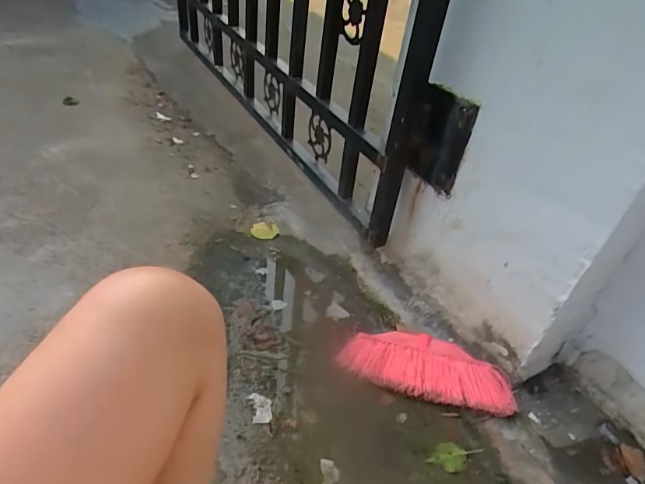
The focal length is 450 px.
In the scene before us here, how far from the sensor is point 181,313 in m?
0.364

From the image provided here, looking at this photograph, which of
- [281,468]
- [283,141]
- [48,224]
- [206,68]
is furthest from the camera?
[206,68]

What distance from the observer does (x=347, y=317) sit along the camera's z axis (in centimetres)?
103.5

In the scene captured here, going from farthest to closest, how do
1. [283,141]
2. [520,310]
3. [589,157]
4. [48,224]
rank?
[283,141] > [48,224] > [520,310] > [589,157]

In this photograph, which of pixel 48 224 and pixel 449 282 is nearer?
pixel 449 282

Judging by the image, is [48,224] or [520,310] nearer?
[520,310]

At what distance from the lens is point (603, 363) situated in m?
0.845

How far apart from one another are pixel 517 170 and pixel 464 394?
43.5 cm

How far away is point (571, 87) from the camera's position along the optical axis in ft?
2.239

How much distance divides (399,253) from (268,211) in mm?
418

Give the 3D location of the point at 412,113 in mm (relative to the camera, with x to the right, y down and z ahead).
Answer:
(175, -247, 871)

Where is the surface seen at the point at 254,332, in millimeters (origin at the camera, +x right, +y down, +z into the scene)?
(-146, 193, 958)

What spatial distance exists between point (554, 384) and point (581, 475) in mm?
177

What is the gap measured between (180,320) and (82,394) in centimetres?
8.8

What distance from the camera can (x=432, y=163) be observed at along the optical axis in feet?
2.986

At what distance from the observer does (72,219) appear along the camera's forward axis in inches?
46.05

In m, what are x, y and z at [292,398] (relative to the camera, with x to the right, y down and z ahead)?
(-0.057, 0.299, 0.861)

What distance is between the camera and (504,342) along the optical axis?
879 mm

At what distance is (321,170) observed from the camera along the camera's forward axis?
1.272m

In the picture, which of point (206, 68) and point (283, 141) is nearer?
point (283, 141)

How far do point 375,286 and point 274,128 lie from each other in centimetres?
68.0

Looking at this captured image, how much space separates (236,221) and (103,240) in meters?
0.333

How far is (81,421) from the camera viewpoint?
1.110ft
